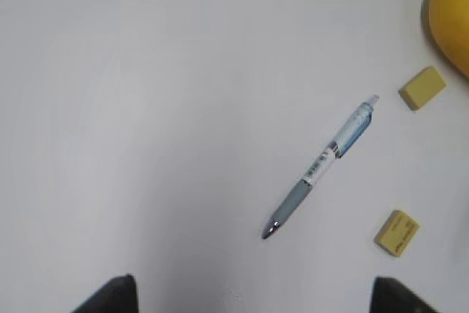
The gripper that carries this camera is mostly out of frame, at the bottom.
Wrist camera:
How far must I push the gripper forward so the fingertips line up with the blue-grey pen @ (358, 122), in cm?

26.8

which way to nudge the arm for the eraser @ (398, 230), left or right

right

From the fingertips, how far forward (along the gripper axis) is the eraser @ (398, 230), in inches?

9.5

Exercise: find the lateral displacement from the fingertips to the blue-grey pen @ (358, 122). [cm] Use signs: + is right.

8.8

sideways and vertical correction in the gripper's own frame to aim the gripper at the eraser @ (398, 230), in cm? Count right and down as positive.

12.2, 9.7

